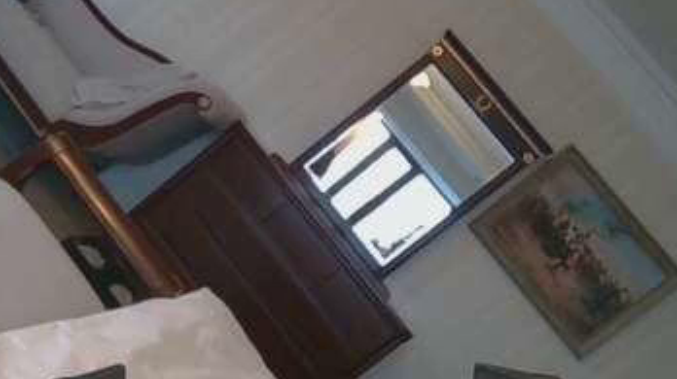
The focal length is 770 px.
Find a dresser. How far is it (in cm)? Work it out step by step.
Pixel: (232, 218)
Edges: (187, 166), (363, 371)
Span in the image = √((363 − 187)² + (371 − 166)²) = 270 px
Actual span ≈ 113.5 cm
Distance = focal length × actual span / span in the image = 770 × 113.5 / 270 = 323.7 cm
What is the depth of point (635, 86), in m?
3.51
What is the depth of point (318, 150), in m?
3.64
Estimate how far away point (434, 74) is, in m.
3.60
